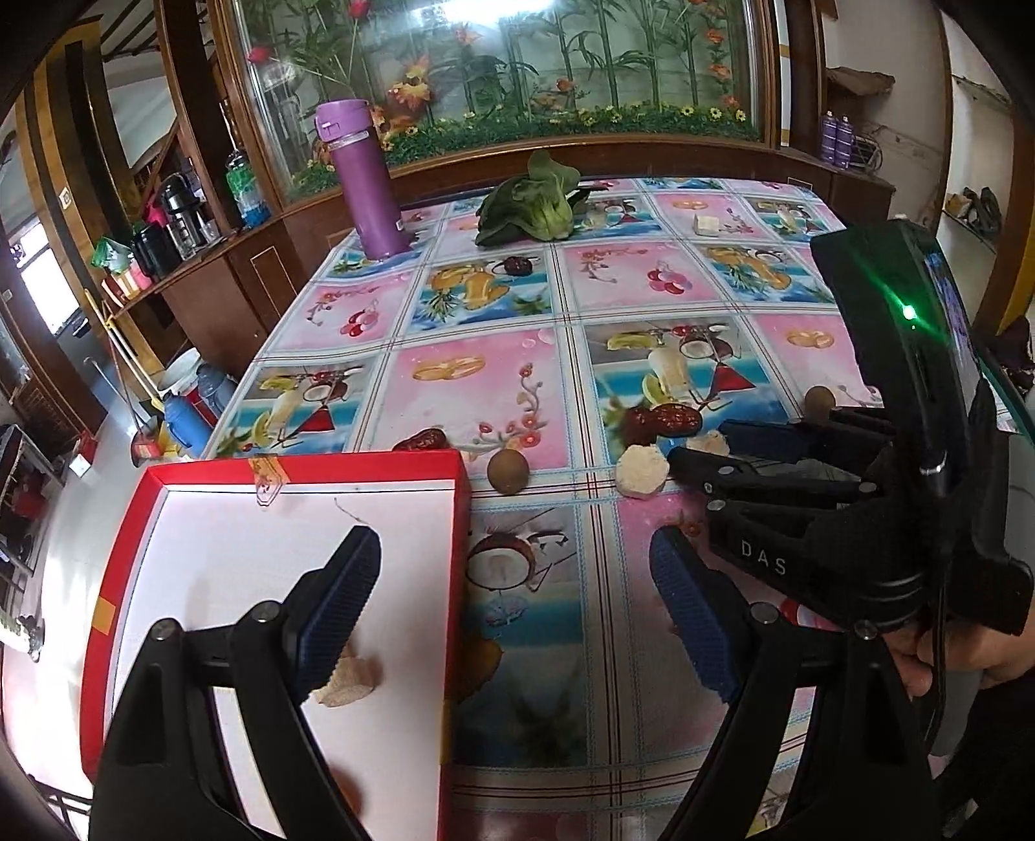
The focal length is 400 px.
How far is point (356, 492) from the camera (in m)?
0.208
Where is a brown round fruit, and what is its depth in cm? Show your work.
Location: (508, 468)
Endpoints: (508, 449), (508, 495)
Apparent size = 495 - 449 = 46 px
Actual size ~ 2.3 cm
Depth = focal length * actual size / apparent size = 400 * 2.3 / 46 = 20.0 cm
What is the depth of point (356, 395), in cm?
28.2
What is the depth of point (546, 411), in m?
0.243
